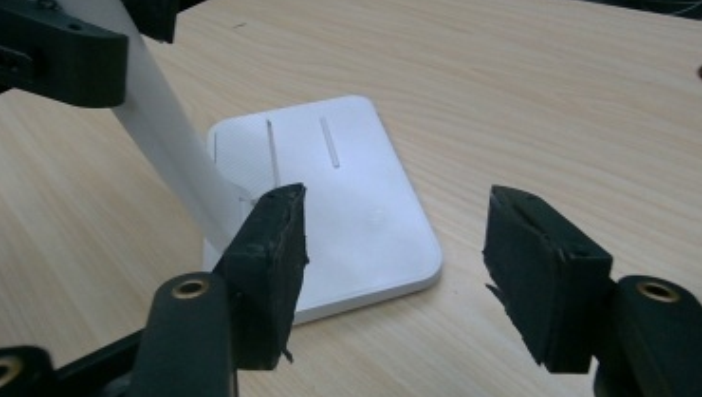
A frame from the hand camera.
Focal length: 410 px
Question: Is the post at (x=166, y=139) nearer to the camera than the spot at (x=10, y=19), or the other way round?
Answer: the spot at (x=10, y=19)

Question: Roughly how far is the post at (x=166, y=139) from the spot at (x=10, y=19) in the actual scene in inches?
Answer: about 2.7 inches

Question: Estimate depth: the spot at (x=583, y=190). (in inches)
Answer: about 9.5 inches

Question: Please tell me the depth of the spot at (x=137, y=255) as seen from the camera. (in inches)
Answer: about 9.9 inches

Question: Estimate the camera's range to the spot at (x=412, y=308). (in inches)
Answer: about 8.1 inches

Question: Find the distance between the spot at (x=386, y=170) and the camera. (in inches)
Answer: about 10.0 inches

